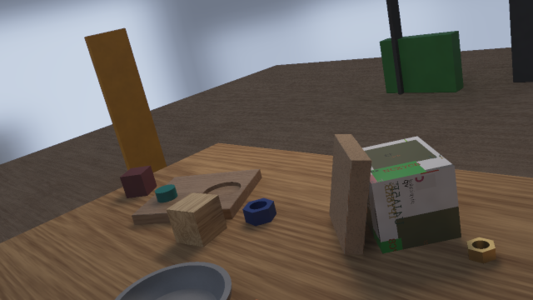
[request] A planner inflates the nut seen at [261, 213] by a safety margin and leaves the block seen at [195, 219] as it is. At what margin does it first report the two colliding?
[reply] about 2 cm
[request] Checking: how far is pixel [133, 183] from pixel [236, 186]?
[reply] about 13 cm
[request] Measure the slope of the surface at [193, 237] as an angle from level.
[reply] about 90°
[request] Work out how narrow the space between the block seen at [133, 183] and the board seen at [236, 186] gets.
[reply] about 3 cm
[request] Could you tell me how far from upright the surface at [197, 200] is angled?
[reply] about 90°
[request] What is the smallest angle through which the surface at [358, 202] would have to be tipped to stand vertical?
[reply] about 0°
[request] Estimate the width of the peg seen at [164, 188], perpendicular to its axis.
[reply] about 2 cm
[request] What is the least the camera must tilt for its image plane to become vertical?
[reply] about 18°
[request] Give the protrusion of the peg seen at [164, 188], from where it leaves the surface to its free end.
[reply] about 1 cm
